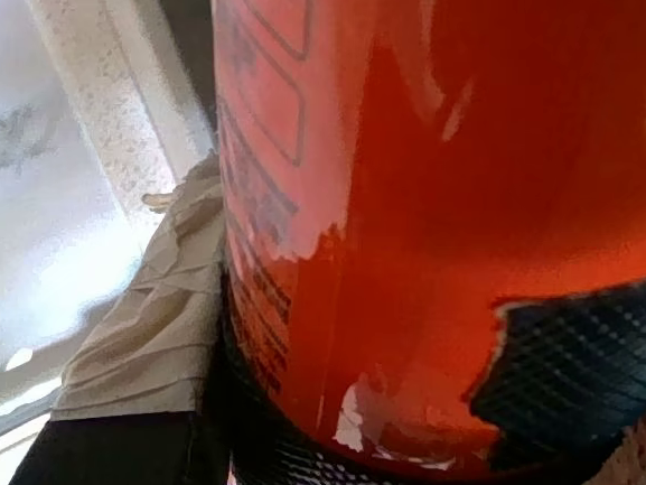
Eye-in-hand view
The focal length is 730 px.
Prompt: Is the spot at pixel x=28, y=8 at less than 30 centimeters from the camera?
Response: Nope.

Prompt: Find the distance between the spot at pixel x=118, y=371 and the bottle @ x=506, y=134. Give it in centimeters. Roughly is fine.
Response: Somewhere around 6 centimeters.

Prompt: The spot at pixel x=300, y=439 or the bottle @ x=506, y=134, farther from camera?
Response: My answer is the spot at pixel x=300, y=439.

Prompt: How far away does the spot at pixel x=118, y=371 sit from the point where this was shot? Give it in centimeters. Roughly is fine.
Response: Its depth is about 9 centimeters.

